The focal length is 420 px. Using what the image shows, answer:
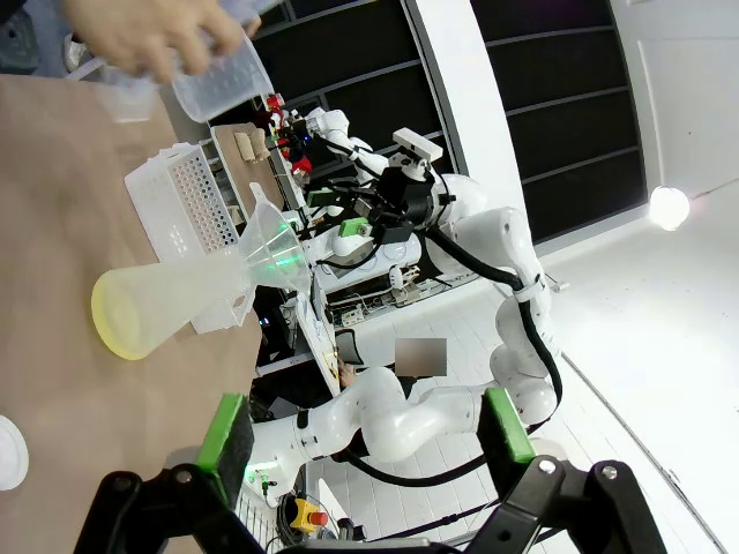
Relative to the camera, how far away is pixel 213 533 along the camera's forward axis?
0.249 ft

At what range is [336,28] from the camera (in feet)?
12.103

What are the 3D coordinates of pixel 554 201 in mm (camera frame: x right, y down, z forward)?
(2396, -1066, 4890)

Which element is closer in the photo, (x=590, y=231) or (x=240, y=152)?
(x=240, y=152)

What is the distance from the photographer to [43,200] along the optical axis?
1.080ft

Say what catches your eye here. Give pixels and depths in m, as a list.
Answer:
- flask [161, 312]: 0.397 m

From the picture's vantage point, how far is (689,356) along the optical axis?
110.12 inches

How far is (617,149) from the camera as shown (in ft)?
15.284

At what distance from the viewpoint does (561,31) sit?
3.904 m

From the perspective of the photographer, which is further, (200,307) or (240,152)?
(240,152)

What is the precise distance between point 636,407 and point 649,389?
0.746 ft

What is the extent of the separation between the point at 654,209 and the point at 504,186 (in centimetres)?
197.4

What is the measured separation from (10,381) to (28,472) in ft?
0.232

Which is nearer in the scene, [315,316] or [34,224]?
[34,224]

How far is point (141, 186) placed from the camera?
0.522 metres

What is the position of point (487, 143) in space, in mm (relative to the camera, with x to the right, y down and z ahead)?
(1297, -1512, 4175)

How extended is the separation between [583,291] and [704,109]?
103.42 inches

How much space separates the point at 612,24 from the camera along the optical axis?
3884 millimetres
